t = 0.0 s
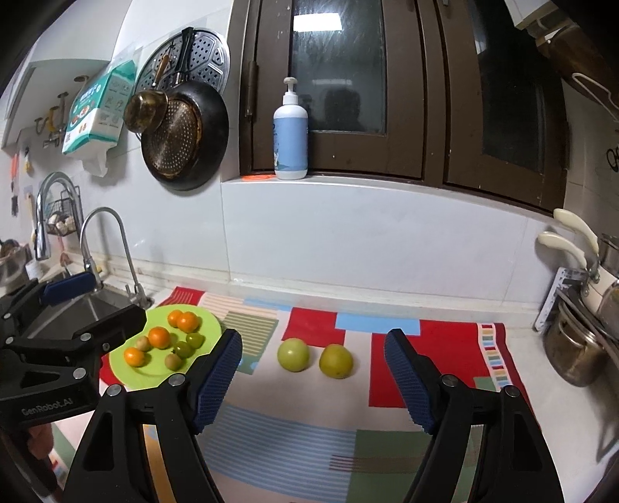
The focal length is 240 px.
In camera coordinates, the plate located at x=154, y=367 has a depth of 29.5 cm.
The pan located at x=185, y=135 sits 32.7 cm from the camera.
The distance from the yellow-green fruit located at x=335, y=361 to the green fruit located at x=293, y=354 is 6.0 cm.
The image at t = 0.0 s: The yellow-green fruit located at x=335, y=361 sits 29.9 cm from the camera.
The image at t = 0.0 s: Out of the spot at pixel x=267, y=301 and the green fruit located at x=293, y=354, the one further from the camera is the spot at pixel x=267, y=301.
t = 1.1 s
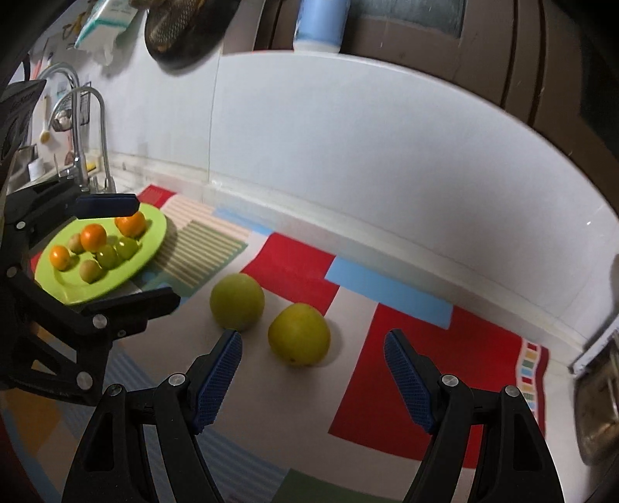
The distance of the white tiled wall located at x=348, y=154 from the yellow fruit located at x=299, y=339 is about 19.7 cm.
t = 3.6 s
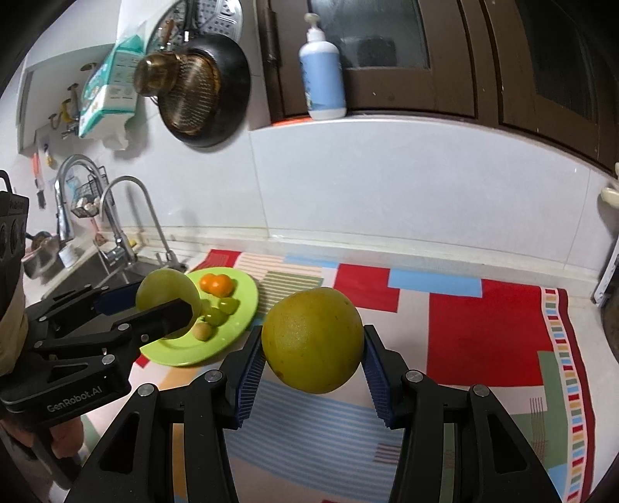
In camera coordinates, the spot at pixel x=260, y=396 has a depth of 23.2 cm.
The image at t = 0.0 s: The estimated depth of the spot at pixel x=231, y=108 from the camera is 36.0 cm.
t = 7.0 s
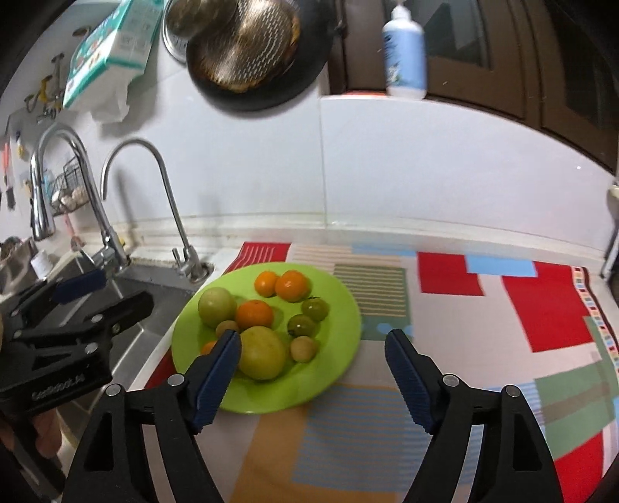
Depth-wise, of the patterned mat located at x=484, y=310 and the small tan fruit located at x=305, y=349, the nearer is the small tan fruit.
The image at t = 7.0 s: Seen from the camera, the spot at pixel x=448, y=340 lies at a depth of 23.1 cm.
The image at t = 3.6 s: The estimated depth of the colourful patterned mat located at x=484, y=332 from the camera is 25.0 cm.
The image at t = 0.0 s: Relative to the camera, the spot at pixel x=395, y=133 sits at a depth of 36.9 cm.
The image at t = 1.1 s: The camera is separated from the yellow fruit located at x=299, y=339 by 15.8 cm.
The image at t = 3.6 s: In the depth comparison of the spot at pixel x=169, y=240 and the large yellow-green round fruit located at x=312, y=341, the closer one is the large yellow-green round fruit located at x=312, y=341.
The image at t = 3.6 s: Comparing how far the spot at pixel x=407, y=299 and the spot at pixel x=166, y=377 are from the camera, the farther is the spot at pixel x=407, y=299.
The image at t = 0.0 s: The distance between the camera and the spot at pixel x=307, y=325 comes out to 41.7 cm.
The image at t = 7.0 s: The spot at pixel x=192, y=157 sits 36.1 cm from the camera.
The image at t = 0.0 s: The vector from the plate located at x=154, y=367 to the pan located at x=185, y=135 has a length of 39.3 cm.
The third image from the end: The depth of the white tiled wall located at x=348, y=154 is 24.0 cm.
